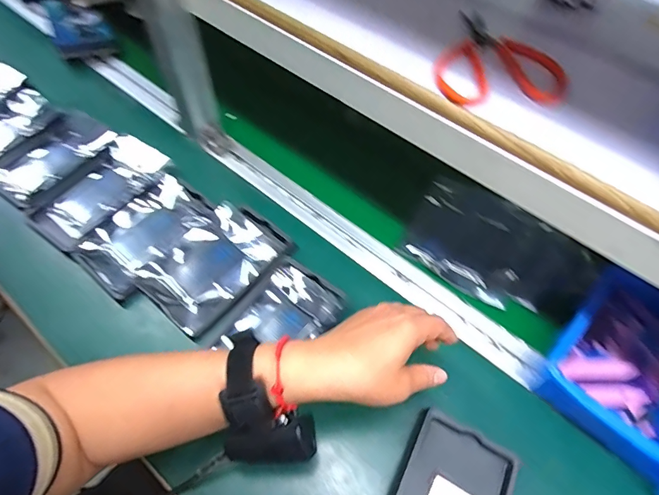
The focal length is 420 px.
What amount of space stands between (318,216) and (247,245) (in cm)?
10.1

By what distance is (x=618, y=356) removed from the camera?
442mm

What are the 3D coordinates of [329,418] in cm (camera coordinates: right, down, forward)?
(0.0, 17.1, 42.4)

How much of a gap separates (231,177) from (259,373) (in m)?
0.471

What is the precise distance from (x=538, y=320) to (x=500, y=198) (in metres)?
0.159

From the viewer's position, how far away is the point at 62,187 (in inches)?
21.42

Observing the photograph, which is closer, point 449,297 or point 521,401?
point 521,401

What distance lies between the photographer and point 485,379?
44.9 centimetres

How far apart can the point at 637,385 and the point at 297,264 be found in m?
0.370

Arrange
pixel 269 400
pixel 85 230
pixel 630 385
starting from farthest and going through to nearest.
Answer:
1. pixel 85 230
2. pixel 630 385
3. pixel 269 400

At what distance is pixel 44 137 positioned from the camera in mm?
582

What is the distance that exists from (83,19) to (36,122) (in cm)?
22.7

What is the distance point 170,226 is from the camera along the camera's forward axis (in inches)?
20.54

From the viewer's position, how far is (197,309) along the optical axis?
46.4cm

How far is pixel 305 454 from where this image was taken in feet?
1.096

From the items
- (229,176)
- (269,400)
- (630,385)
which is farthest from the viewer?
(229,176)

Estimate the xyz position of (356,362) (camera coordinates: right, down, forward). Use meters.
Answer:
(0.020, 0.084, 0.310)

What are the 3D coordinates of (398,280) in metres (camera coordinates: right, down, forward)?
(0.082, 0.039, 0.507)

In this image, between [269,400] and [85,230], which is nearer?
[269,400]

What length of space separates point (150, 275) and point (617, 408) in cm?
50.6

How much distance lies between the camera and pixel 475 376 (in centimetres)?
45.0

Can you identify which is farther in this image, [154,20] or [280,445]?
[154,20]

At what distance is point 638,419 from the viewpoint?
1.336ft
